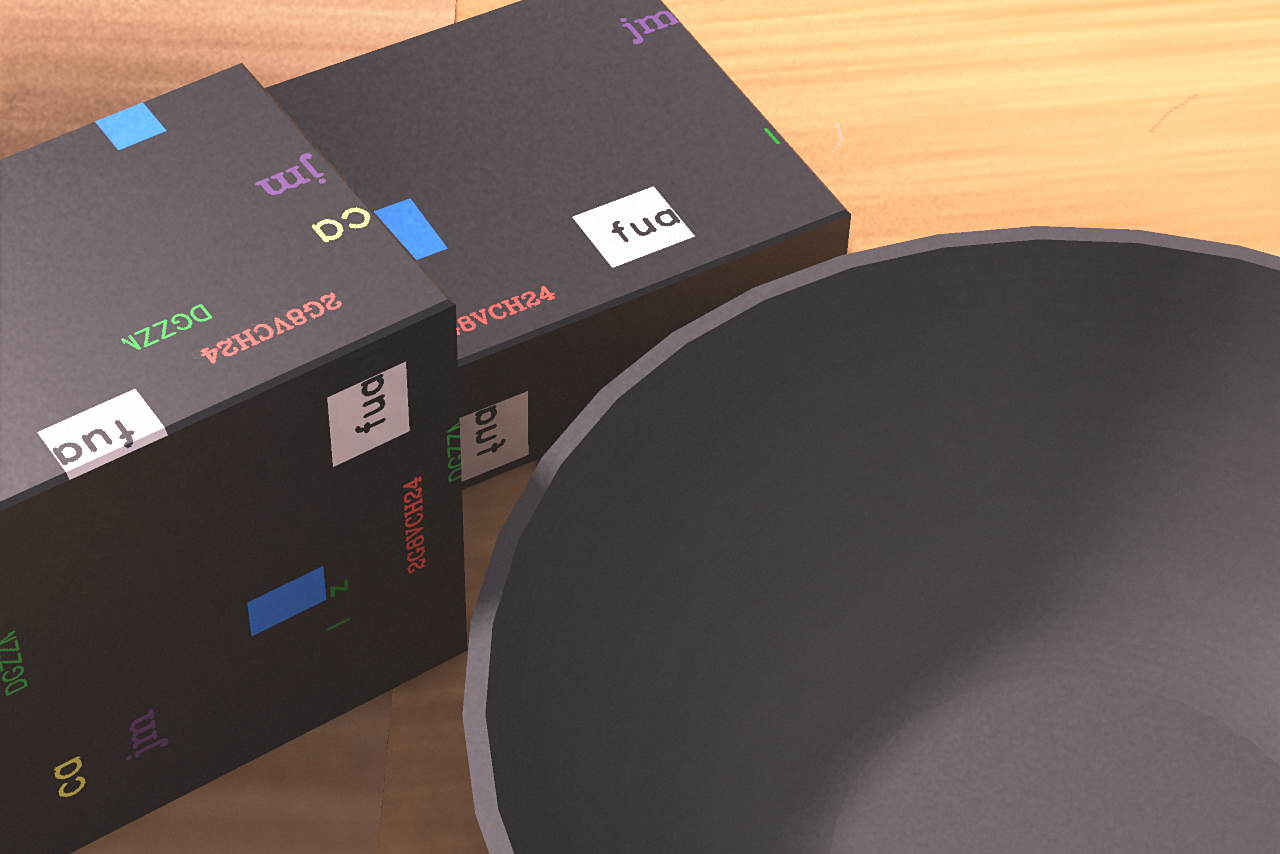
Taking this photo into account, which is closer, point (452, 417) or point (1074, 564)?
point (452, 417)

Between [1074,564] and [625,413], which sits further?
[1074,564]

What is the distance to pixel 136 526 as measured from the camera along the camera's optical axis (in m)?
0.381

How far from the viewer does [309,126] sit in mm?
483

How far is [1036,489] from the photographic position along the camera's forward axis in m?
0.451

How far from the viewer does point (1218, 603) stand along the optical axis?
447mm

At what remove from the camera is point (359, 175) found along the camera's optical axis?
1.560ft

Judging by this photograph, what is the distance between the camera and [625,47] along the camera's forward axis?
0.499 m

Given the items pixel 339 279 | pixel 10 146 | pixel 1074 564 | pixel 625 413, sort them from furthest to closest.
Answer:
pixel 10 146 > pixel 1074 564 > pixel 625 413 > pixel 339 279

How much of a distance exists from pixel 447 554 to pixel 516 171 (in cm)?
8.0

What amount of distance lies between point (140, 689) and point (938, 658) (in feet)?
0.403

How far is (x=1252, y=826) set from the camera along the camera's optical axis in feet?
1.394

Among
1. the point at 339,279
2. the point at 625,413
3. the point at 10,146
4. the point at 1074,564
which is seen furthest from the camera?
the point at 10,146

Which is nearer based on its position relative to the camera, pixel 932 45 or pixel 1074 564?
pixel 1074 564

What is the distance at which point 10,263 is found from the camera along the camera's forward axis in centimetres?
39.2

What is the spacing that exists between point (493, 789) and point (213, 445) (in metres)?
0.059

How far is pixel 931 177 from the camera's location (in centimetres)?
52.5

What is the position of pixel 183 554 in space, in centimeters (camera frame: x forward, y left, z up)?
(39.1, 6.2, -1.7)

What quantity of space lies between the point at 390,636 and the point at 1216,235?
0.581 ft

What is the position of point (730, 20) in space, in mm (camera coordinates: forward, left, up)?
(553, -17, 78)

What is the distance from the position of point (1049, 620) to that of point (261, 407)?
0.449 ft

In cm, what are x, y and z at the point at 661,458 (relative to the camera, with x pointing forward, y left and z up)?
(42.5, -0.3, -0.5)

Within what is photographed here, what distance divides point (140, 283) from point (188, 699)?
0.063 metres
